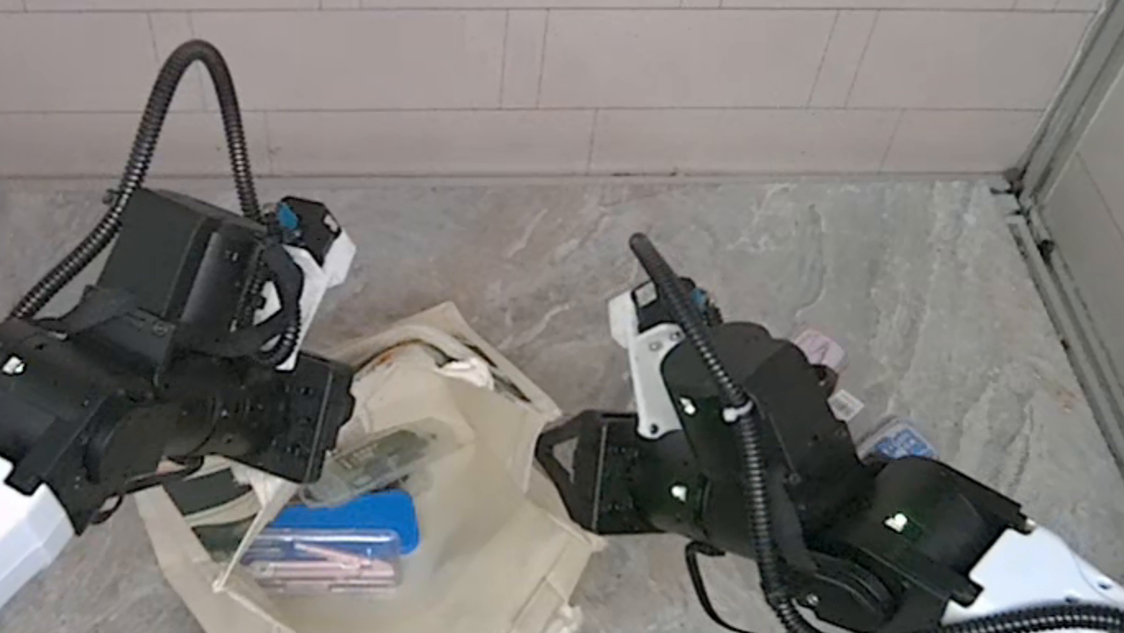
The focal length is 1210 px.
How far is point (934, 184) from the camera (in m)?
1.21
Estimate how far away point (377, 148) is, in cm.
123.2
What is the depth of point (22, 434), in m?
0.48
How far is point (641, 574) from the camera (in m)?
0.95
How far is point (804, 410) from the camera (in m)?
0.55
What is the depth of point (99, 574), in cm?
93.7
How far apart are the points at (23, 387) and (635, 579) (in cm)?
59.1
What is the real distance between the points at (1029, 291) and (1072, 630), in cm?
73.1
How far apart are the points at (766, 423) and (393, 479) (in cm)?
43.5
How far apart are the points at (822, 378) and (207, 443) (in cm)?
29.2
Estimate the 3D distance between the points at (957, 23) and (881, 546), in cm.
73.9
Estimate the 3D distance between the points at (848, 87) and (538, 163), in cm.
30.8
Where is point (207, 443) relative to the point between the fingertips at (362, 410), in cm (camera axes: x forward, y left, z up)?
-13.6, 7.0, -0.2
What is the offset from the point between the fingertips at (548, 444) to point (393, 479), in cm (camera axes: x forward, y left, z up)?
18.7, 10.0, -5.2
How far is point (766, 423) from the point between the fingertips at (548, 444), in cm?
21.8
